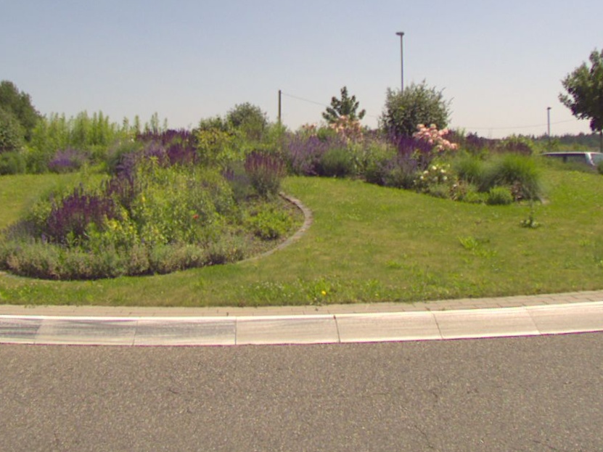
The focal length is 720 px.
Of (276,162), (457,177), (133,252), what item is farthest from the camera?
(457,177)

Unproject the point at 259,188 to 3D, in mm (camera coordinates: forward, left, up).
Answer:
(11421, 668, 574)

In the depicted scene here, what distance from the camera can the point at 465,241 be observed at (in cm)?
862

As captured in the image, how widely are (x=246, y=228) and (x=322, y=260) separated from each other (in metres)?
1.76

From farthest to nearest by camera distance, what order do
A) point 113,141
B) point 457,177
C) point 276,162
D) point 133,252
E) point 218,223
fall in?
point 113,141 → point 457,177 → point 276,162 → point 218,223 → point 133,252

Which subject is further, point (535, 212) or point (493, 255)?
point (535, 212)

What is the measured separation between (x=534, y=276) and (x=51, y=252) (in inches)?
186

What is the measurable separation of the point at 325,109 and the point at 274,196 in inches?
1336

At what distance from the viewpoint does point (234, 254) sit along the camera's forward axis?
798 cm

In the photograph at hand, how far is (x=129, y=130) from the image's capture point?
66.5ft

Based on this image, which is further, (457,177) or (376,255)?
(457,177)

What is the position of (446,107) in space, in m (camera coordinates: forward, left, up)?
(17.33, -3.39, 2.72)

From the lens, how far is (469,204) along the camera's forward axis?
11276mm

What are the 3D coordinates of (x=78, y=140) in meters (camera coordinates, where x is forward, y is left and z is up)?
(18.89, 5.99, 2.21)

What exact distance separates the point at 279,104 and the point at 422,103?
35773mm

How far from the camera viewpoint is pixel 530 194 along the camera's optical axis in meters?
11.7

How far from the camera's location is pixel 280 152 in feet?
44.2

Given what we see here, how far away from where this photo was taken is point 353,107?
44524 mm

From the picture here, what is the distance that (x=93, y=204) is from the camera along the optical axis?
26.5 feet

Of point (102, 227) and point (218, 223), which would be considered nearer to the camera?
point (102, 227)

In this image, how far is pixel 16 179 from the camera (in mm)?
14975

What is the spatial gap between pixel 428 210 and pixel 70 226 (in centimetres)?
506

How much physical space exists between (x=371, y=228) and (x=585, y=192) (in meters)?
4.78
